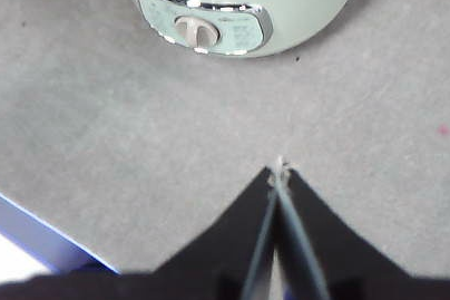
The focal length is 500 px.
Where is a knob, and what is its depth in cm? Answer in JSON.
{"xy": [201, 35], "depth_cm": 43.5}
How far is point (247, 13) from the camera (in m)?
0.413
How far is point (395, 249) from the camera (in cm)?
43.4
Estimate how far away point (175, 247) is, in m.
0.444
